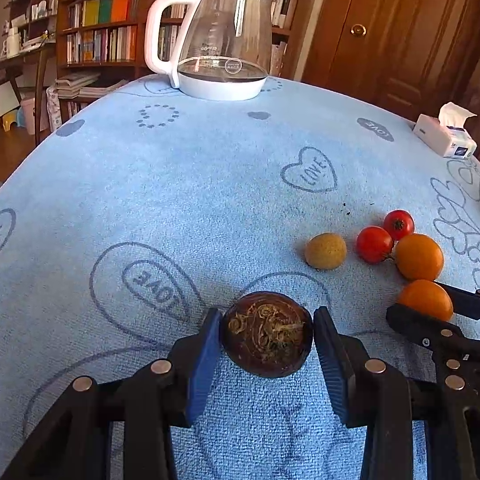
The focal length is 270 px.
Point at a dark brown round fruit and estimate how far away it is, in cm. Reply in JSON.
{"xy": [268, 339], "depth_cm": 10.6}
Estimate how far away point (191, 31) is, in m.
0.294
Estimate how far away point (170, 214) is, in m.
0.190
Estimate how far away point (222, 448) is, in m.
0.098
